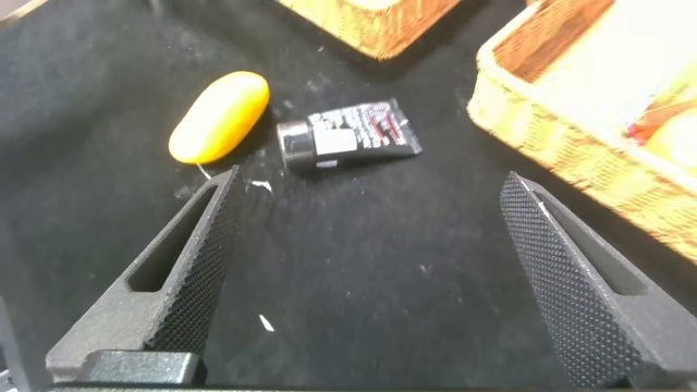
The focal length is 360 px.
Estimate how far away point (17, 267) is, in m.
0.362
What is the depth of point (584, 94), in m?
0.333
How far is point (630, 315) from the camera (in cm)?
7.2
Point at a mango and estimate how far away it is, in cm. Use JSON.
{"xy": [218, 114], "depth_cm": 35.2}
